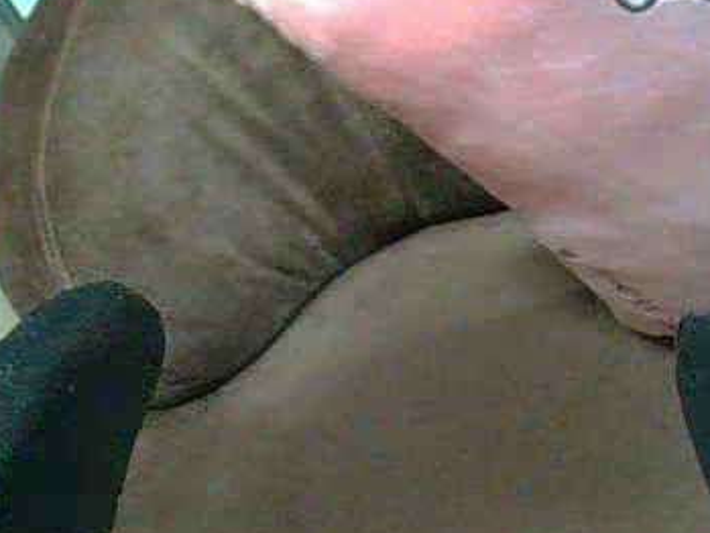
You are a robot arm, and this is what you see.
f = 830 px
<question>the pillow at <664, 84> vs point <5, 452>, which is further away
A. the pillow at <664, 84>
B. point <5, 452></question>
<answer>A. the pillow at <664, 84></answer>
<question>How far does the camera sit from point <521, 369>?
A. 978 mm
B. 553 mm</question>
<answer>B. 553 mm</answer>
<question>Find the depth of point <440, 359>.
A. 170 mm
B. 316 mm
C. 586 mm</question>
<answer>C. 586 mm</answer>
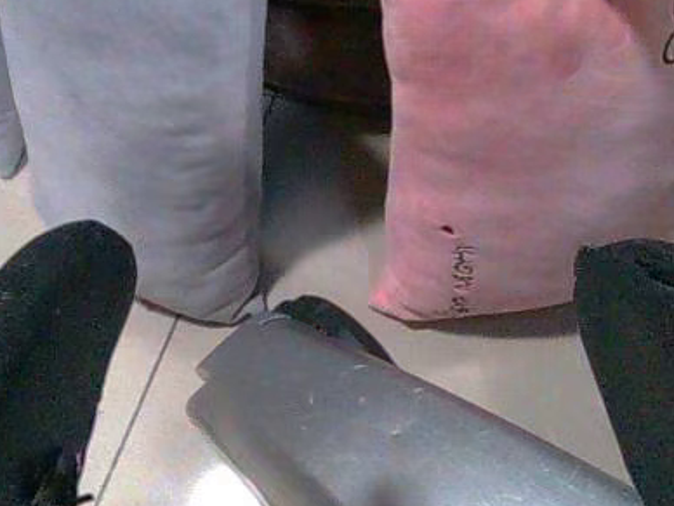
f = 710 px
<question>point <589, 317> vs point <181, 230>, which is further away
A. point <589, 317>
B. point <181, 230></question>
<answer>B. point <181, 230></answer>
<question>How far does the camera sit from the pink pillow at <513, 84>?
A. 275 mm
B. 394 mm
C. 192 mm</question>
<answer>B. 394 mm</answer>
<question>Find the depth of point <129, 472>.
A. 1003 mm
B. 214 mm
C. 358 mm
D. 600 mm</question>
<answer>D. 600 mm</answer>
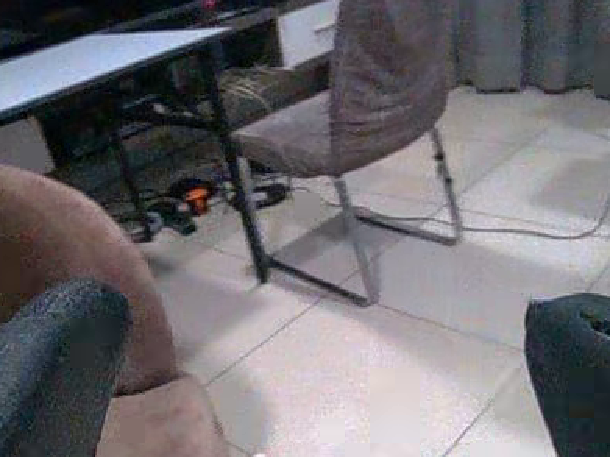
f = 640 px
<question>point <582, 303> vs point <49, 370>, which is further away
A. point <582, 303>
B. point <49, 370></question>
<answer>A. point <582, 303></answer>
<question>How far does the camera sit from point <47, 294>?
A. 286 mm
B. 88 mm
C. 514 mm
D. 159 mm</question>
<answer>B. 88 mm</answer>
<question>Find the depth of point <61, 211>.
A. 873 mm
B. 1741 mm</question>
<answer>A. 873 mm</answer>
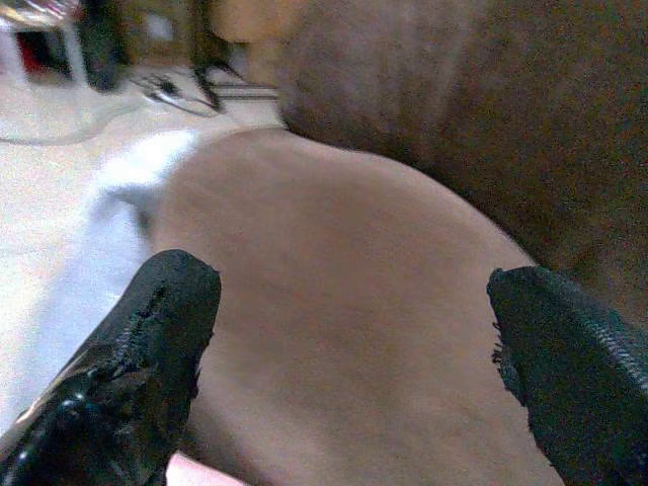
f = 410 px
<question>point <340, 51> vs the brown seat at <345, 305>, which is further away
A. the brown seat at <345, 305>
B. point <340, 51></question>
<answer>B. point <340, 51></answer>
<question>How far does the camera sit from point <296, 236>?
A. 484 mm
B. 254 mm</question>
<answer>A. 484 mm</answer>
<question>Find the depth of point <497, 32>.
A. 305 mm
B. 644 mm</question>
<answer>B. 644 mm</answer>
